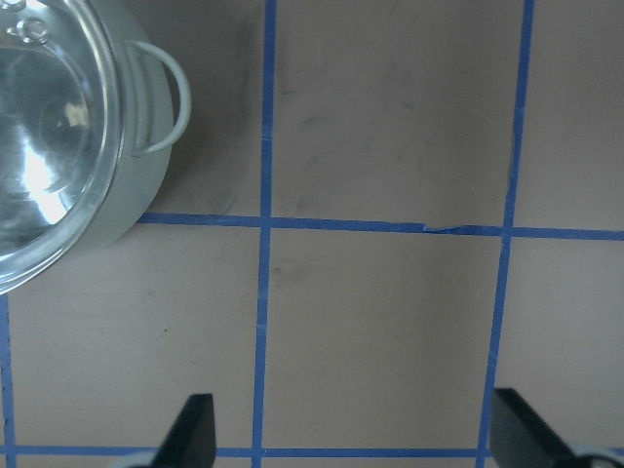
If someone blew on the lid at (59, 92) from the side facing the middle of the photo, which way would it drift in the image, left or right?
left
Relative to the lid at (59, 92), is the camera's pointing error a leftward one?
no
